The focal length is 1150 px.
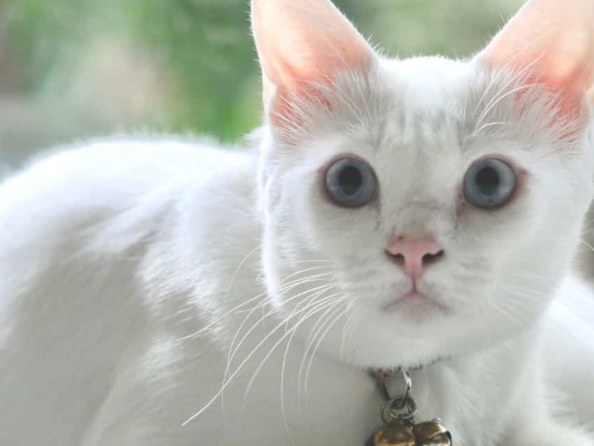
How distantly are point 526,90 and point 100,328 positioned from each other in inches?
22.6

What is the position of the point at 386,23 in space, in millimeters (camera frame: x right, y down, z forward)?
(173, -387, 2267)

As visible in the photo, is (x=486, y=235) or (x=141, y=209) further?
(x=141, y=209)

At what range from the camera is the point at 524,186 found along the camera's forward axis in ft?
3.80

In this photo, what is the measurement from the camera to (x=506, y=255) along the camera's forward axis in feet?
3.74

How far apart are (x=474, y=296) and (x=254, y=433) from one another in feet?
0.92

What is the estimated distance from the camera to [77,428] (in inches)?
53.9

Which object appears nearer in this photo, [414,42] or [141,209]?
[141,209]

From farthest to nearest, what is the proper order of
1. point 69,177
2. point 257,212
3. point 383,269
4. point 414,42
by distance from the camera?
point 414,42 > point 69,177 > point 257,212 > point 383,269

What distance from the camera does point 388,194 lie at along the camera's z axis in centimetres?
113

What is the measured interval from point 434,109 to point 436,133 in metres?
0.04

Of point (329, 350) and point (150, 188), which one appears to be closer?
point (329, 350)

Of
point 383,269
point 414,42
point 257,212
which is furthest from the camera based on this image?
point 414,42

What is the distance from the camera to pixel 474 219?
112 cm

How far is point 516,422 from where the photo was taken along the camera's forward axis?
141cm

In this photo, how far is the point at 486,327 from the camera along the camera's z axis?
118 centimetres

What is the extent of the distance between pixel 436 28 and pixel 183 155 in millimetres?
834

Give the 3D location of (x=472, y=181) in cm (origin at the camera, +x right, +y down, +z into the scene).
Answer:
(17, -4, 114)

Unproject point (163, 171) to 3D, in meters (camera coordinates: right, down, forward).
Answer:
(-0.18, -0.07, 1.57)

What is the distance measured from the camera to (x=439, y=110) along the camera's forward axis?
1.18 m

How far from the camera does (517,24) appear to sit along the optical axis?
4.00 ft

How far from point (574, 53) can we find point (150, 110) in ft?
3.88

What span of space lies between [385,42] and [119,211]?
2.98ft
